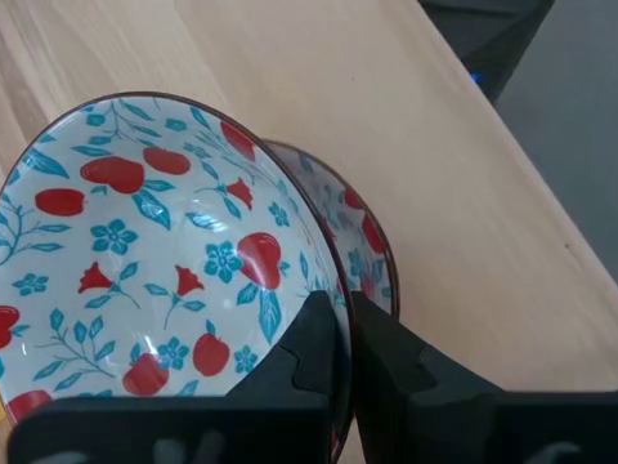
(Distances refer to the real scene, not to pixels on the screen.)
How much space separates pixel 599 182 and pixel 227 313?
1283 mm

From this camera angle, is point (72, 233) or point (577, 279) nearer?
point (72, 233)

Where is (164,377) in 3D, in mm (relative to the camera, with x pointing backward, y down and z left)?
(-148, 52, 52)

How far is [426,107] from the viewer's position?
0.21 meters

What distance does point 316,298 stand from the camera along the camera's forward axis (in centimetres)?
10.2

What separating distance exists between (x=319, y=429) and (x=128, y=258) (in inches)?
5.23

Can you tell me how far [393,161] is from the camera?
8.30 inches

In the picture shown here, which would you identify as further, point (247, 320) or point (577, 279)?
point (577, 279)

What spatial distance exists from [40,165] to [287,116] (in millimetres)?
128

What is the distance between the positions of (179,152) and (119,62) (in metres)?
0.16

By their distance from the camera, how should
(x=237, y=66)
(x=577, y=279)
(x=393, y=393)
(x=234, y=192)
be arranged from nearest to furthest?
(x=393, y=393) < (x=234, y=192) < (x=577, y=279) < (x=237, y=66)

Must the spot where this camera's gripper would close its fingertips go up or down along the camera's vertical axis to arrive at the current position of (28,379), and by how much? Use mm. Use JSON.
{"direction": "down", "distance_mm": 29}

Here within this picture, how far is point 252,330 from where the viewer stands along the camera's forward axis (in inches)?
5.65

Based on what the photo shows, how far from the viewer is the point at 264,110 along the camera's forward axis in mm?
228

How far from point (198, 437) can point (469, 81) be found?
8.46 inches

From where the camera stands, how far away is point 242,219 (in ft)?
0.46

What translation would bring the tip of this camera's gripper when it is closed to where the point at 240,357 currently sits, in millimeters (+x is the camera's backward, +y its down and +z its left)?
(-35, 24, 32)

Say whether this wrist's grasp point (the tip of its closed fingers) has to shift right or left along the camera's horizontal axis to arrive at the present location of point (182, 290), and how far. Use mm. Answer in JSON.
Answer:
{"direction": "left", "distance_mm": 54}

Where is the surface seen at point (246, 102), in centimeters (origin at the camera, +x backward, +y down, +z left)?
(-23.1, -7.2, 3.5)

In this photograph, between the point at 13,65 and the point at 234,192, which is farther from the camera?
the point at 13,65

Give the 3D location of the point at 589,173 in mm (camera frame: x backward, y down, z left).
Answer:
(-1138, -158, -754)

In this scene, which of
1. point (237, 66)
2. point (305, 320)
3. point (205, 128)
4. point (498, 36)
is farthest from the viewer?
point (498, 36)

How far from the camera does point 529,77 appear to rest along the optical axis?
3.870 feet

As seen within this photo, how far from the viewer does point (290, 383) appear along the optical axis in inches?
2.42

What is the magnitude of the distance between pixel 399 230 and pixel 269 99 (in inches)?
3.90

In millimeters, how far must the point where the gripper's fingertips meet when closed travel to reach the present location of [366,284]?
30

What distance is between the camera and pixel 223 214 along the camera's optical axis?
5.64 inches
